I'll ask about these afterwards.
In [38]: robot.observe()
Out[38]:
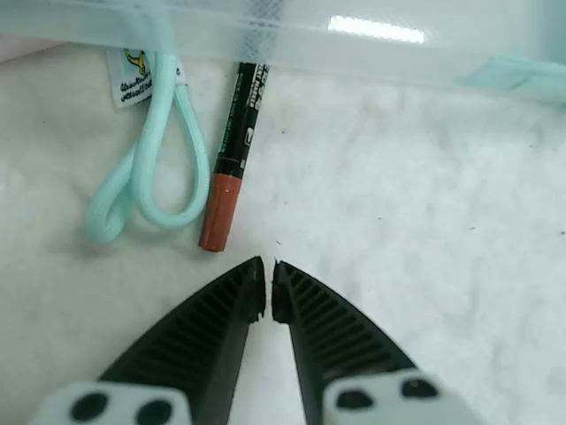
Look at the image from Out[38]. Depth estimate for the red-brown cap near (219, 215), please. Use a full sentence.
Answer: The red-brown cap near (219, 215) lies at roughly 0.150 m from the camera.
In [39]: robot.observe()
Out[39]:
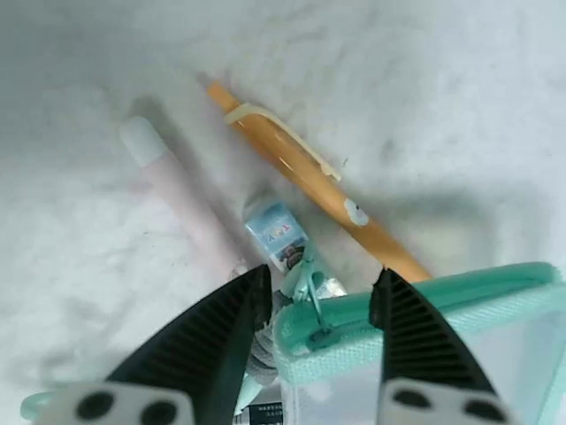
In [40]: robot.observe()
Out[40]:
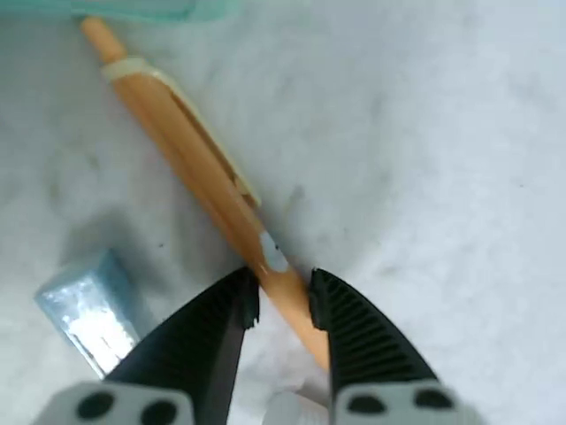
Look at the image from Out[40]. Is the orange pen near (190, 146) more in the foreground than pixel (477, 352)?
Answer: yes
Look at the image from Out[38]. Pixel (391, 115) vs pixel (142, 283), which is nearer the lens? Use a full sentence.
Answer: Of pixel (391, 115) and pixel (142, 283), nearest the camera position is pixel (142, 283).
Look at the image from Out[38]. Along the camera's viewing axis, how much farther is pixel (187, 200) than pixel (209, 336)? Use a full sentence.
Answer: The depth offset of pixel (187, 200) relative to pixel (209, 336) is 0.058 m.
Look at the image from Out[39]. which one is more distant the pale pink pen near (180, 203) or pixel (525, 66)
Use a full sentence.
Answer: For the pale pink pen near (180, 203) versus pixel (525, 66), the deeper object is pixel (525, 66).
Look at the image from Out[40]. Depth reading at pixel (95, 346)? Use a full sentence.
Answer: The depth of pixel (95, 346) is 0.128 m.
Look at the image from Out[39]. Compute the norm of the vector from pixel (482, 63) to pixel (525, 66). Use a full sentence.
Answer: Pixel (525, 66) lies at a distance from pixel (482, 63) of about 0.023 m.
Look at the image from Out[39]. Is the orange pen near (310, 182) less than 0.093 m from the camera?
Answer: no
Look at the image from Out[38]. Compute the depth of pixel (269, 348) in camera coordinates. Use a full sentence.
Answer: Relative to the camera, pixel (269, 348) sits at a depth of 0.158 m.
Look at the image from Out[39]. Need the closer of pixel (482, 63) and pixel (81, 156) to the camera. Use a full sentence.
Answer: Of pixel (482, 63) and pixel (81, 156), the camera is closer to pixel (81, 156).
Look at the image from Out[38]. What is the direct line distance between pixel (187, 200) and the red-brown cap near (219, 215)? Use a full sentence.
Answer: The Euclidean distance from pixel (187, 200) to the red-brown cap near (219, 215) measures 0.016 m.
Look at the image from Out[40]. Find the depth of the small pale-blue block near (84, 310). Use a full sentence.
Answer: Looking through the camera, the small pale-blue block near (84, 310) is about 0.123 m away.
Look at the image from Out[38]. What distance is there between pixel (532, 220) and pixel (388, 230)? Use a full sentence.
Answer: The Euclidean distance from pixel (532, 220) to pixel (388, 230) measures 0.069 m.
